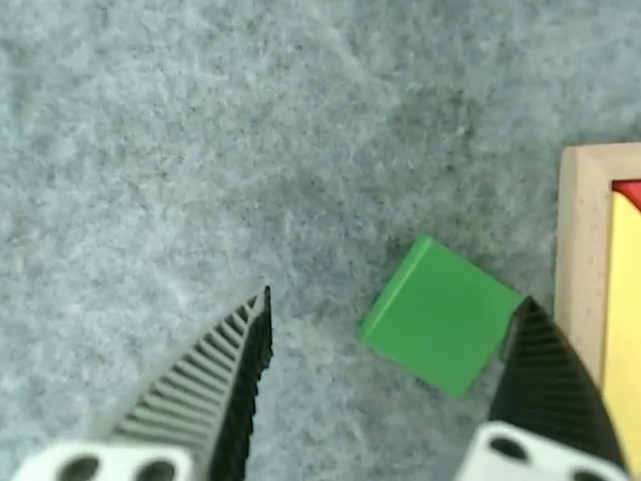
Is there more horizontal room between the green square and the right edge of the photo than between it and the left edge?
no
If this photo were mirrored horizontally, would the green square appear to the right or left of the red triangle?
right
To keep a napkin apart from the red triangle, which side of the photo, left or right, should it be placed on?
left
